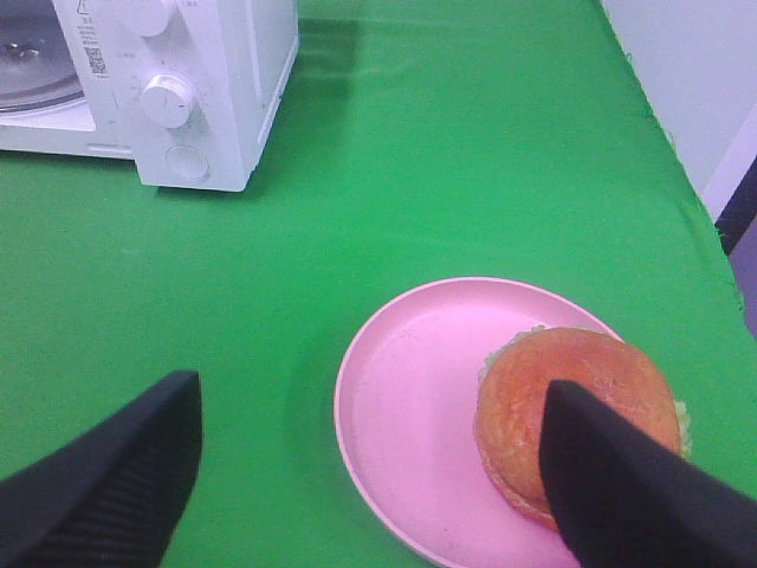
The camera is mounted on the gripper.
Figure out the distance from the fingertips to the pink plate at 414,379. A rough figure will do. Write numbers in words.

Twenty-nine centimetres.

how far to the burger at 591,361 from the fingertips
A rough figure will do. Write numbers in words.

Twenty-one centimetres.

